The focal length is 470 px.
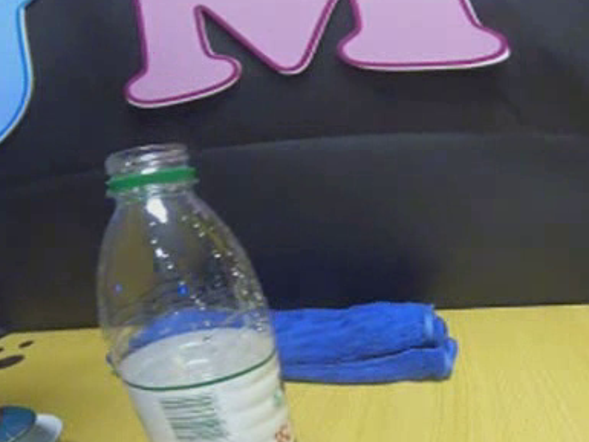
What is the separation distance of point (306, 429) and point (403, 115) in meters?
0.329

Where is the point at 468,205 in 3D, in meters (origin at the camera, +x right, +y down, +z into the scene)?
(0.173, -0.027, 0.450)

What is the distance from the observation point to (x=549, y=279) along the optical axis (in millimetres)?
455

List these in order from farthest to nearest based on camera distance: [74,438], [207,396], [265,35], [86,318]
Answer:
[86,318] > [265,35] > [74,438] > [207,396]

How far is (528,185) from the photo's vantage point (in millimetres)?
431

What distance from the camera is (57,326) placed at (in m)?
0.603

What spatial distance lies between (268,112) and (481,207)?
0.770 feet

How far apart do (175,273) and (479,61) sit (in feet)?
1.238

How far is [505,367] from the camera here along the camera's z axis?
32.8cm

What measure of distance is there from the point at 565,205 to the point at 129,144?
465 millimetres

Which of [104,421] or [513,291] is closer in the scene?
[104,421]

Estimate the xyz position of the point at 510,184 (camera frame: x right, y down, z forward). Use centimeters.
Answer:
(21.2, -5.7, 43.4)

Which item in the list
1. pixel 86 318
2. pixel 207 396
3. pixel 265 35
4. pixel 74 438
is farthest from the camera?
pixel 86 318

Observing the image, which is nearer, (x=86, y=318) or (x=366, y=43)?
(x=366, y=43)

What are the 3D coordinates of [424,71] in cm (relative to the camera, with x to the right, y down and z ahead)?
(11.4, -17.4, 40.5)

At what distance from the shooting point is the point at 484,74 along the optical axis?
395mm

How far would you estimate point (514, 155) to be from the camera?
0.423 meters

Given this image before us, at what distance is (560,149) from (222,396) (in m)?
0.424

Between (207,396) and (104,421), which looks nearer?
(207,396)

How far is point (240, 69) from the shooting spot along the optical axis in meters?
0.433

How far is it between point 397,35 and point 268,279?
33.1 cm

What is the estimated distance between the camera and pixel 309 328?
437mm

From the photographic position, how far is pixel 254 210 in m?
0.489
